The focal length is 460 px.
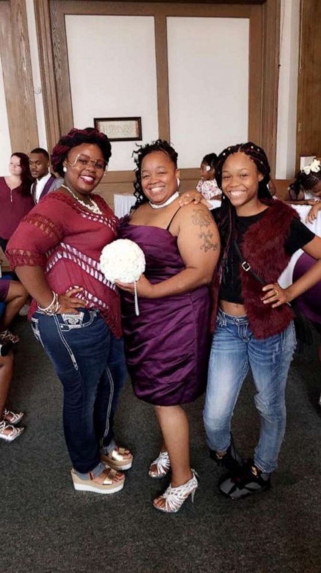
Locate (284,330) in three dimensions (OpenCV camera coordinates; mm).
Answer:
(484, 172, 1776)

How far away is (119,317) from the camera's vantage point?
188cm

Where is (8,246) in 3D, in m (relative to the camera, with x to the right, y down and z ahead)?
(-0.54, -0.14, 1.61)

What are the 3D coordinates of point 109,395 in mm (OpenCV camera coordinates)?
(-237, 510, 2141)

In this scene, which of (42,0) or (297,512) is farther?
(42,0)

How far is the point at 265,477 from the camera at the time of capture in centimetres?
202

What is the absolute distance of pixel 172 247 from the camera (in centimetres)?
167

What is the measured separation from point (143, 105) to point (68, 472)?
4586 millimetres

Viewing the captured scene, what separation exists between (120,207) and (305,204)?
6.72 feet

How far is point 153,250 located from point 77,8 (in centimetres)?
472

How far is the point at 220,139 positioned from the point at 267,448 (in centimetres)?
474

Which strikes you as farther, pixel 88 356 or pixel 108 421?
pixel 108 421

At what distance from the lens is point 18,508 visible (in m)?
2.02

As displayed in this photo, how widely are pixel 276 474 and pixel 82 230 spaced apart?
1.47 metres

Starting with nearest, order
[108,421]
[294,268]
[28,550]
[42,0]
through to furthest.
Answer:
[28,550] < [108,421] < [294,268] < [42,0]

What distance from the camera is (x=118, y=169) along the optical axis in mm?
5727

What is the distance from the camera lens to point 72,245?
1700 millimetres

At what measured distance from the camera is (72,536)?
1849mm

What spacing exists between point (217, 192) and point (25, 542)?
3.62 m

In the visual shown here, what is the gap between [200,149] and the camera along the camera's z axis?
586 cm

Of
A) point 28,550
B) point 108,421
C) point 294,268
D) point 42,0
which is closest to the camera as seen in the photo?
point 28,550

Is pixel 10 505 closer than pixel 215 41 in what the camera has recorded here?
Yes

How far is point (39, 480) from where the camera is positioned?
221 centimetres
